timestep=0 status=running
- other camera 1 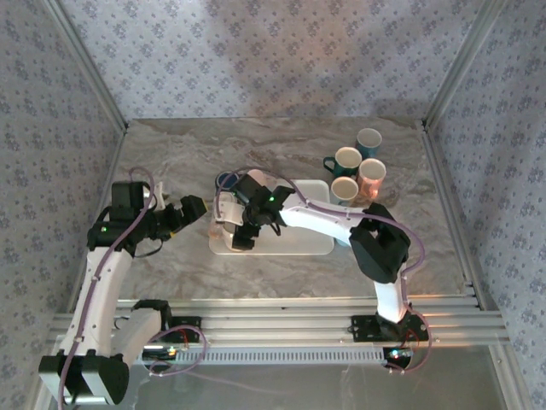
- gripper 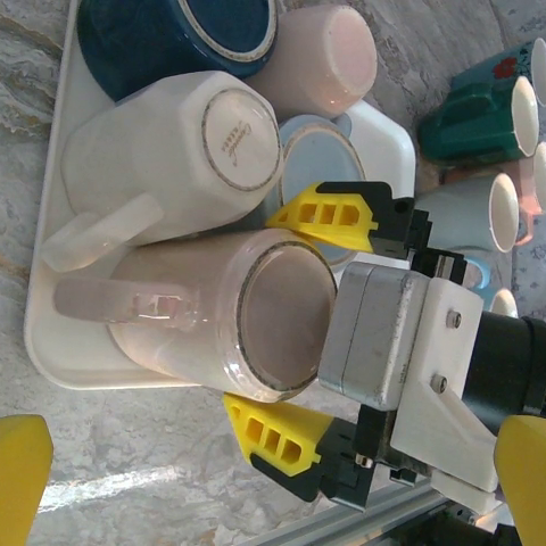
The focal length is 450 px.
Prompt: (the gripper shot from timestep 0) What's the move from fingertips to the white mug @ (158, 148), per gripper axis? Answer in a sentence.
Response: The white mug @ (158, 148) is 49 mm to the left, 38 mm up and 126 mm forward.

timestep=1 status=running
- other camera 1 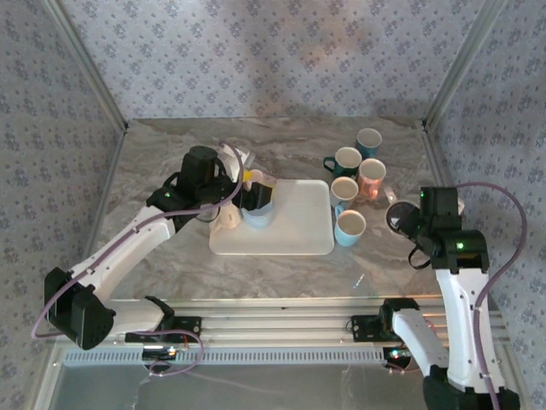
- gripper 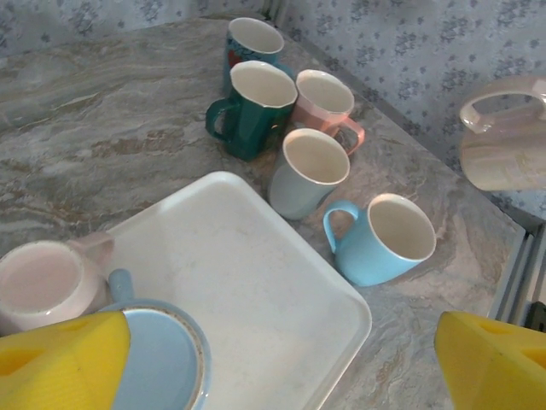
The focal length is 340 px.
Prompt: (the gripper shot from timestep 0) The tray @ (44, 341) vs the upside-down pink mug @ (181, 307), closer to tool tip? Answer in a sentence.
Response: Closer one's the upside-down pink mug.

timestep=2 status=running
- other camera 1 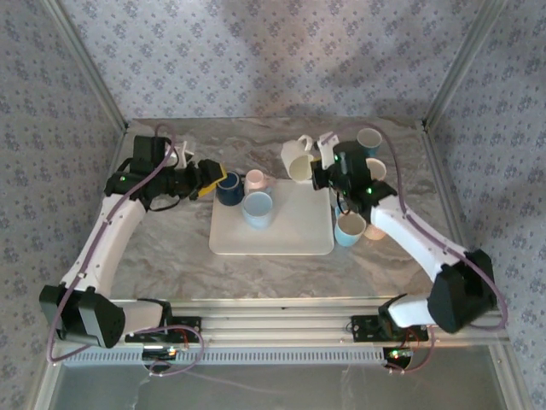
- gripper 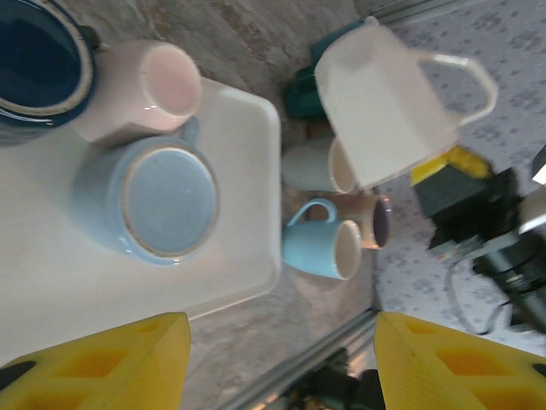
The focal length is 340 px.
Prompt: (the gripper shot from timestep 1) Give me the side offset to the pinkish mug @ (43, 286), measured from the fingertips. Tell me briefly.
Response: Looks like 155 mm to the left.

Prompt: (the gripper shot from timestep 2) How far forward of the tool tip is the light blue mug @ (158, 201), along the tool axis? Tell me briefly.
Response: Approximately 162 mm.

